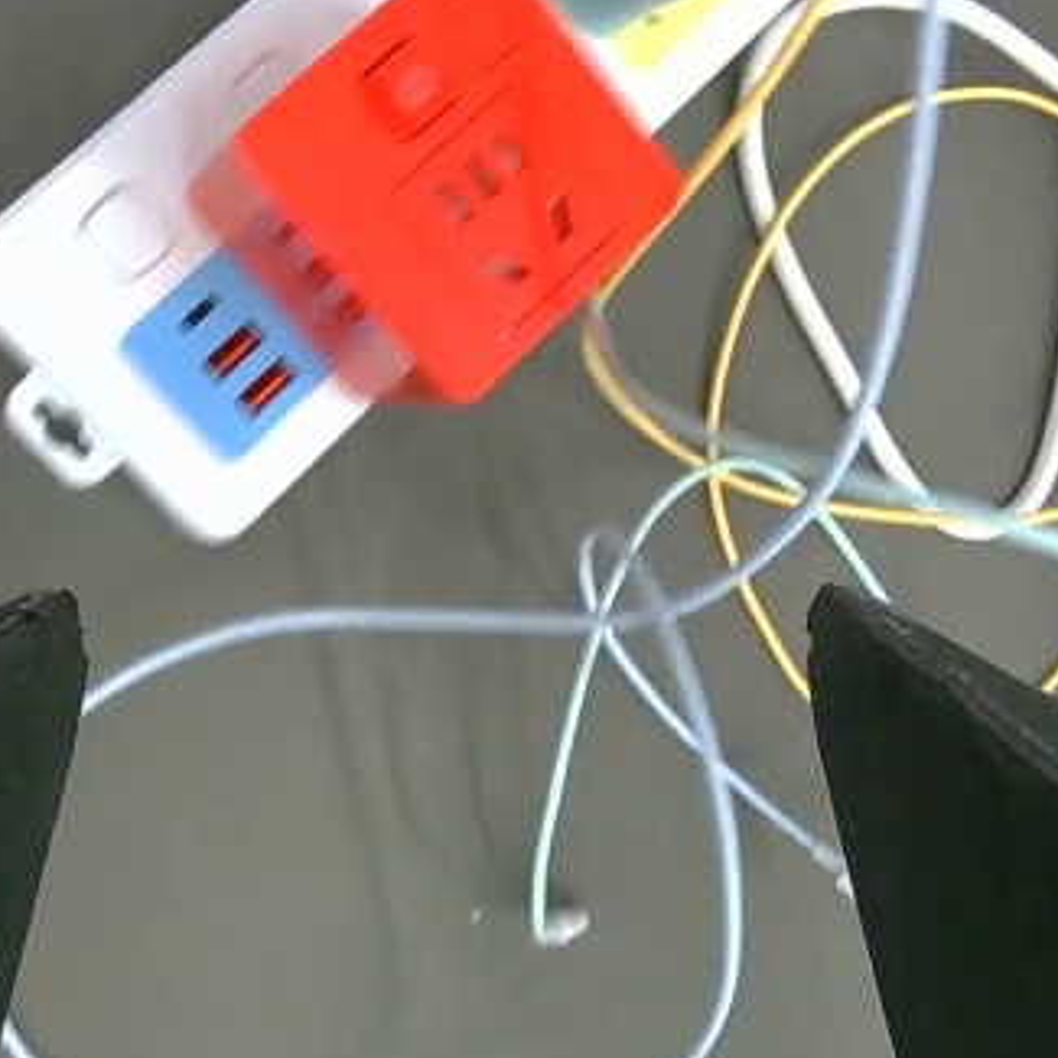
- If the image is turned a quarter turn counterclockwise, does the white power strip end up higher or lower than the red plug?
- lower
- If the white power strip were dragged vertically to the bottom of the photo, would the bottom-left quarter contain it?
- yes
